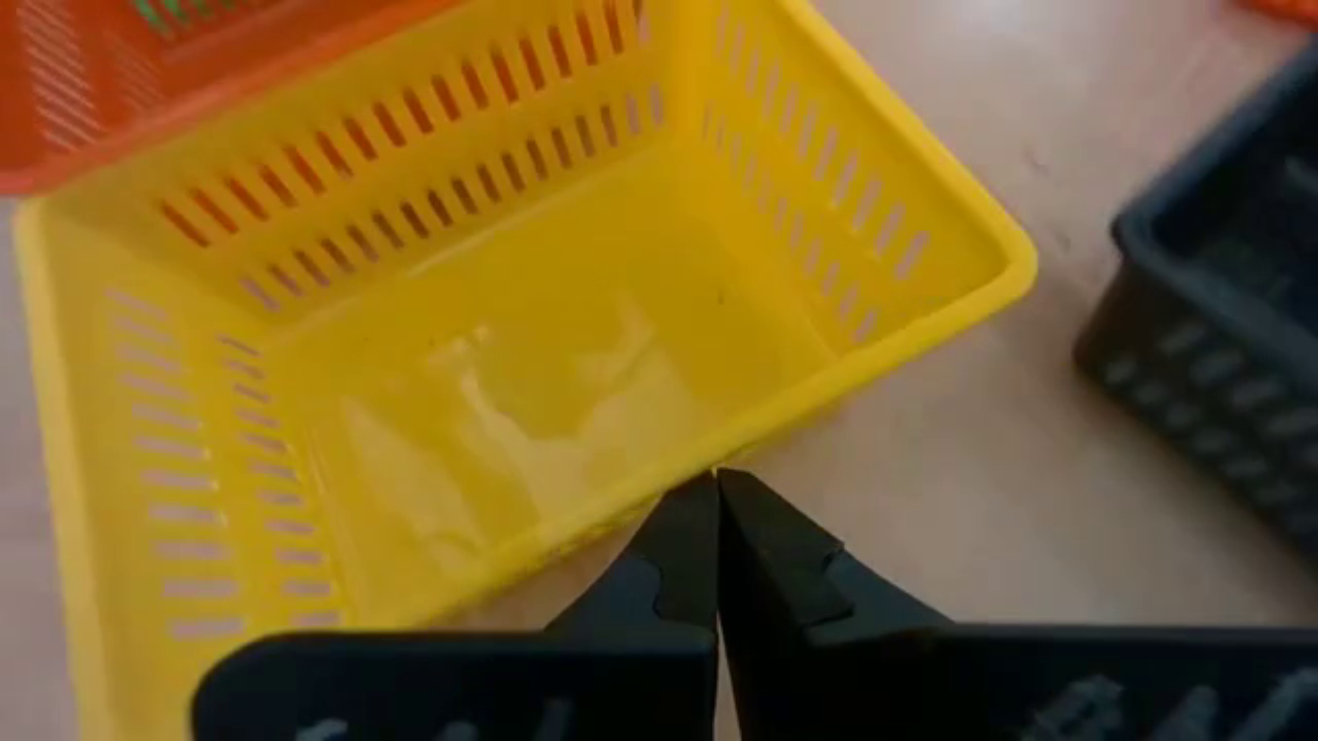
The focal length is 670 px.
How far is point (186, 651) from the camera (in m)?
0.096
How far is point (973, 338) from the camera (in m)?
0.164
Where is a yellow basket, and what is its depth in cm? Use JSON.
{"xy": [515, 392], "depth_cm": 16.4}
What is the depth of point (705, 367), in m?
0.163
